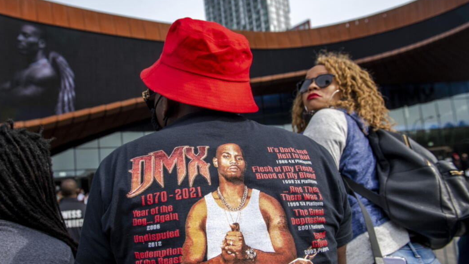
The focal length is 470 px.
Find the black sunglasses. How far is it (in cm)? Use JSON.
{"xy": [317, 81], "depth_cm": 148.4}
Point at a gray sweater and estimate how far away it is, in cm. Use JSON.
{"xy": [361, 172], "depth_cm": 124.4}
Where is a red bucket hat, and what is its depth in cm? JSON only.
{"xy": [204, 67], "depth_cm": 93.0}
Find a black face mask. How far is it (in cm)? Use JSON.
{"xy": [154, 117], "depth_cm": 103.9}
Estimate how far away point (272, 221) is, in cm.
84.5
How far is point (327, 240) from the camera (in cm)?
89.6
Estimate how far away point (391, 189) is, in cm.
119.9
